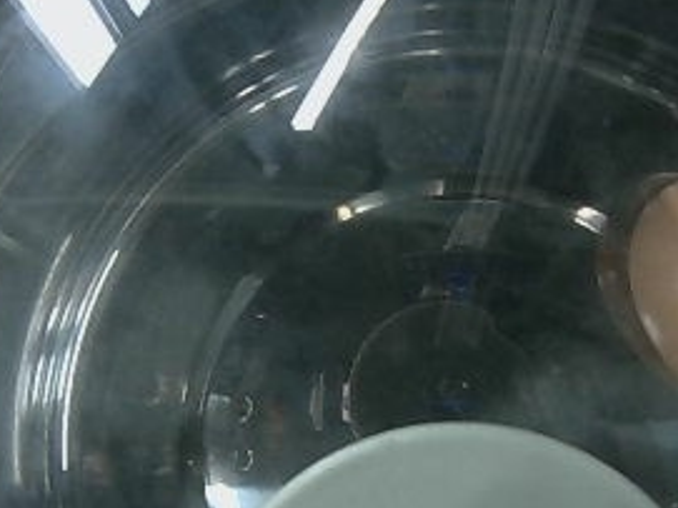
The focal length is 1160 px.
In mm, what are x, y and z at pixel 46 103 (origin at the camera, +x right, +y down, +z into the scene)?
(-48, -24, 193)

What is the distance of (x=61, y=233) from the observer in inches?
8.27

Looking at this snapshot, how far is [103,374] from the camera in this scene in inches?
9.15

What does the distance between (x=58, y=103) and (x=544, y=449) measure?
98 millimetres

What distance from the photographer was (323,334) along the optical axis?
245 millimetres

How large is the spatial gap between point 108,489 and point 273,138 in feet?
0.258

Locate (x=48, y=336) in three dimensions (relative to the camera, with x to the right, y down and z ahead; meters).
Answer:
(-0.055, 0.016, 0.220)

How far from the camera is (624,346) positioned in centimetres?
25.4

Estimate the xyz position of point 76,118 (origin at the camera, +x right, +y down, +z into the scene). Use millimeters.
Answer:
(-44, -23, 198)

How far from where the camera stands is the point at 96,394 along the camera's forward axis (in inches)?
9.15

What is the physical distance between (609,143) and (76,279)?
0.351ft

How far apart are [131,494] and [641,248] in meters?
0.116

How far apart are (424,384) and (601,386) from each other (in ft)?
0.135

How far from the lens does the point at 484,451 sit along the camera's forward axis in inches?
6.01

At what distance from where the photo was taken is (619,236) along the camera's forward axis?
240 millimetres

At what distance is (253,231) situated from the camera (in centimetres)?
23.7

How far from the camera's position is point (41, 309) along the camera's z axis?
0.216 m

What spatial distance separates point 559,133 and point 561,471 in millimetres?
96
